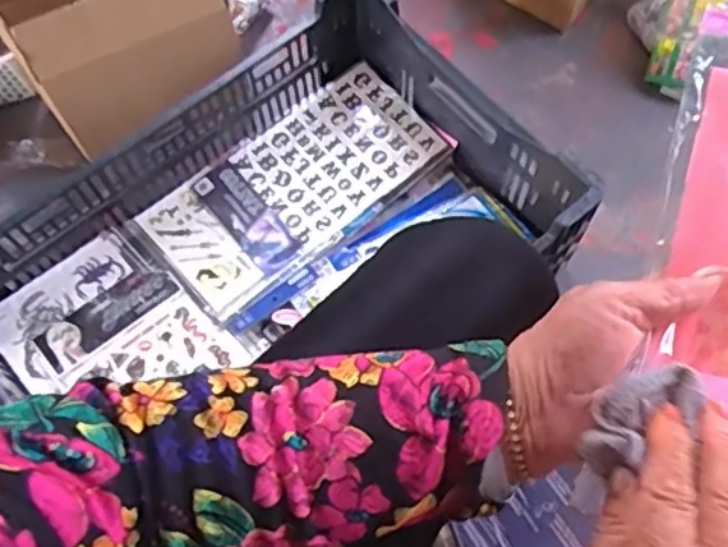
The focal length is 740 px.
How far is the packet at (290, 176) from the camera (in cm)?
89.7
